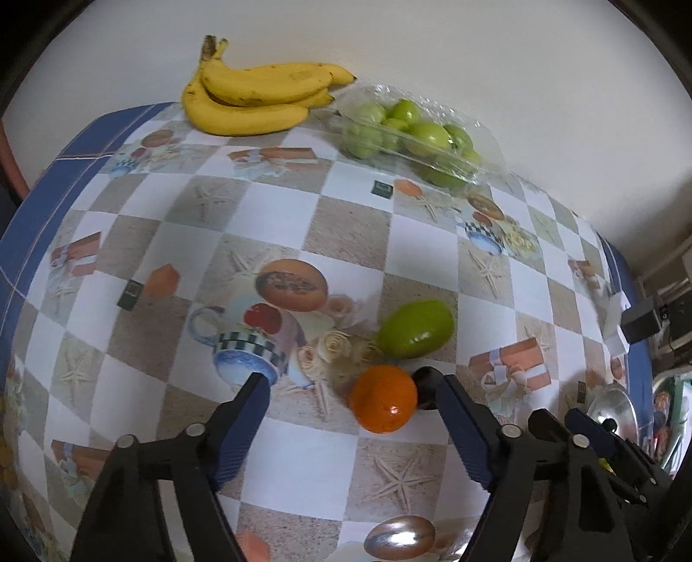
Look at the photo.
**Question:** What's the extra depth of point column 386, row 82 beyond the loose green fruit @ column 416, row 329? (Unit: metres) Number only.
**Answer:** 0.102

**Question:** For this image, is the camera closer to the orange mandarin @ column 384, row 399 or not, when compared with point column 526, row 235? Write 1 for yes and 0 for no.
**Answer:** 1

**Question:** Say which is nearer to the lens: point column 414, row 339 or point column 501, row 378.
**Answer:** point column 414, row 339

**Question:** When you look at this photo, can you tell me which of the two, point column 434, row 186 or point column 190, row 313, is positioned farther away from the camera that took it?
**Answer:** point column 434, row 186

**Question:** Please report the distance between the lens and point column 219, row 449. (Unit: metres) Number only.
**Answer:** 0.057

